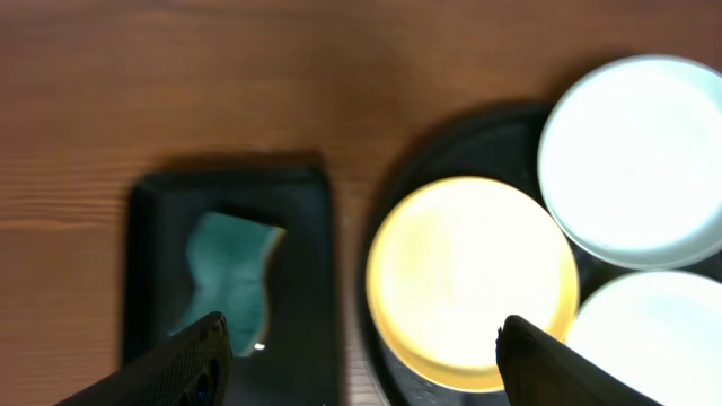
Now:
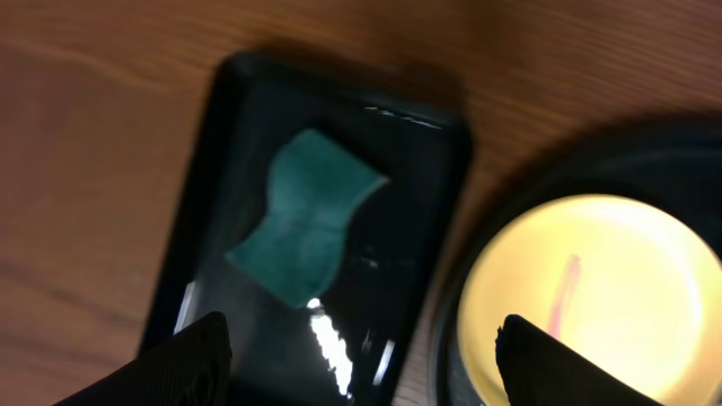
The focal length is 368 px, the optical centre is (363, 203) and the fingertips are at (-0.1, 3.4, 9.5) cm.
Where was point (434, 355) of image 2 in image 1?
[369, 355]
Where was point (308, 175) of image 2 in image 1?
[219, 247]
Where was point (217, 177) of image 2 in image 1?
[149, 276]
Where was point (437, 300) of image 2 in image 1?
[355, 309]
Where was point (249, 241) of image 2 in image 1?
[187, 315]
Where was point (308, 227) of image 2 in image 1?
[231, 287]
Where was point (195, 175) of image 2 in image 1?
[130, 279]
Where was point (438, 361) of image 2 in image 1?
[373, 359]
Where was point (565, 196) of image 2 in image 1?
[410, 193]
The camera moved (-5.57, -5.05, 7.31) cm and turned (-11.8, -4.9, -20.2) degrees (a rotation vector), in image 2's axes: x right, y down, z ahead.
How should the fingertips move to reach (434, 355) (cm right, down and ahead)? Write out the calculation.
Match in image 1: (369, 355)
Lens distortion: small
Corrected for the turn = (369, 355) rotated by (11.8, 4.9, 20.2) degrees = (362, 272)
Parallax in y = 272 - 355 = -83 px
Pixels from centre = 272 - 203 = 69 px
Depth = (focal length · move down - pixels from centre · move ahead) / parallax = (368 · (-5.05) - 69 · 7.31) / (-83) = (-1858.4 - 504.39) / (-83) = -2362.79 / (-83) = 28.5 cm
Right of the camera = (x - centre x) · depth / focal length = (434 - 363) · 28.5 / 368 = 5.5 cm
Down from the camera = (y - centre y) · depth / focal length = (355 - 203) · 28.5 / 368 = 11.8 cm
Offset = (right, down, depth) - fingertips = (5.5, 11.8, 28.5) - (-0.1, 3.4, 9.5) = (5.6, 8.4, 19.0) cm
Between the fingers? no
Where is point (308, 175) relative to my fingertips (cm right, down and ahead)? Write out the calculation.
Match in image 1: (219, 247)
Lens distortion: small
Corrected for the turn = (219, 247) rotated by (11.8, 4.9, 20.2) degrees = (259, 126)
Parallax in x = 259 - 308 = -49 px
Pixels from centre = 259 - 363 = -104 px
Depth = (focal length · move right - pixels from centre · move ahead) / parallax = (368 · (-5.57) - (-104) · 7.31) / (-49) = (-2049.76 - (-760.24)) / (-49) = -1289.52 / (-49) = 26.3 cm
Right of the camera = (x - centre x) · depth / focal length = (308 - 363) · 26.3 / 368 = -3.9 cm
Down from the camera = (y - centre y) · depth / focal length = (175 - 203) · 26.3 / 368 = -2.0 cm
Offset = (right, down, depth) - fingertips = (-3.9, -2.0, 26.3) - (-0.1, 3.4, 9.5) = (-3.8, -5.4, 16.8) cm
Between the fingers? no
